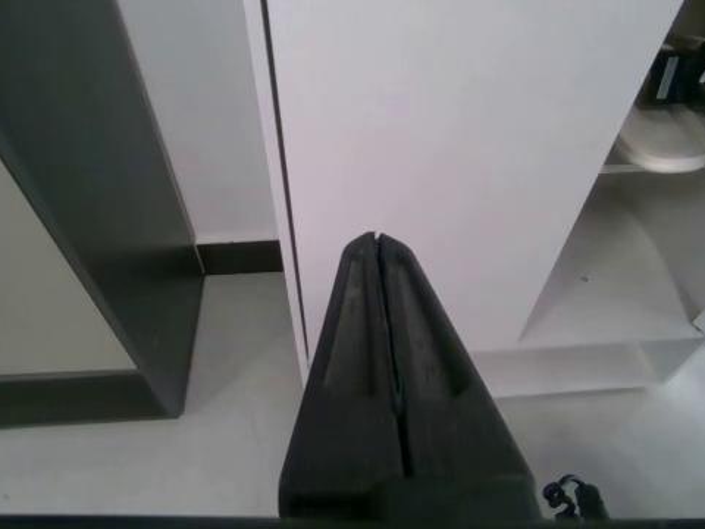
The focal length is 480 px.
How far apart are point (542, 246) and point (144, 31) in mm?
500

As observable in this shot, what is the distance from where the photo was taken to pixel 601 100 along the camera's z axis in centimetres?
35.1

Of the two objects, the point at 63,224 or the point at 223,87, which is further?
the point at 223,87

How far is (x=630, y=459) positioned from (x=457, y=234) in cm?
46.7

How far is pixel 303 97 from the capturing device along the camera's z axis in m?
0.327

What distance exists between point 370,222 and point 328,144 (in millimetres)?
89

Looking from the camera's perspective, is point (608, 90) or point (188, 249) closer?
point (608, 90)

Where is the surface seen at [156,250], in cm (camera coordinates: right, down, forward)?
(-25.8, -1.8, 62.5)

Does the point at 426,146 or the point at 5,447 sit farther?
the point at 5,447

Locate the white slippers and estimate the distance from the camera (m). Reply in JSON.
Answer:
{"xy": [692, 144], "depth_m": 0.480}

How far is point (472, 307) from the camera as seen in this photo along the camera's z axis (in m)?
0.532

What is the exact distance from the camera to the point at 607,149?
15.17 inches

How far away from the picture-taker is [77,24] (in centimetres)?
44.2

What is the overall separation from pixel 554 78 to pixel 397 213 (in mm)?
154

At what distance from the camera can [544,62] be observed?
0.325 meters

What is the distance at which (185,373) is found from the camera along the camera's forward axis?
70.9 cm

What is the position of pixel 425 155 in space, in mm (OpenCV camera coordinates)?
(55, -84, 372)

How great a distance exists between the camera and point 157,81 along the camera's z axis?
0.597 metres
